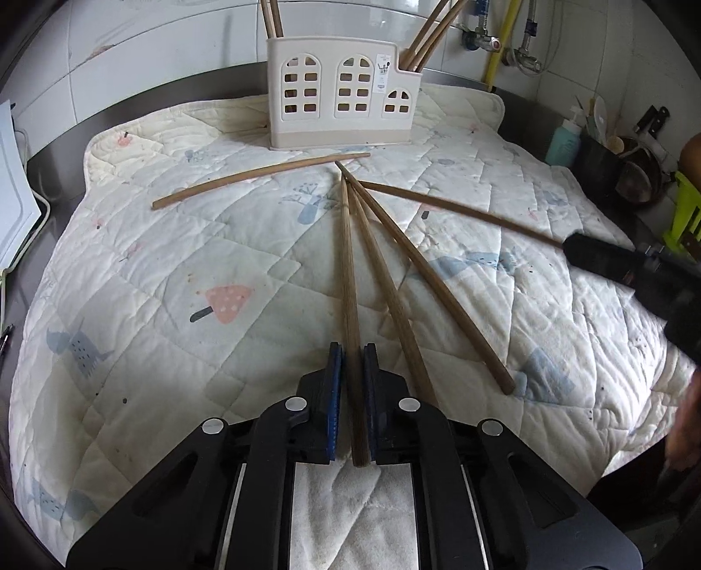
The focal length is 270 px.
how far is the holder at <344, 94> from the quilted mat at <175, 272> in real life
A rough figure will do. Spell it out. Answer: Two hundred fifty-nine millimetres
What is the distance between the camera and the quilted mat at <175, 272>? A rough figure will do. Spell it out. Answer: One hundred fifty-one millimetres
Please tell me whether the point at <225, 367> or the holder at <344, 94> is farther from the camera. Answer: The holder at <344, 94>
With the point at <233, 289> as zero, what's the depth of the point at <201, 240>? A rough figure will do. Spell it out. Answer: Twenty-seven millimetres
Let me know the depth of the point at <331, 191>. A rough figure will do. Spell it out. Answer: Two hundred twenty-four millimetres
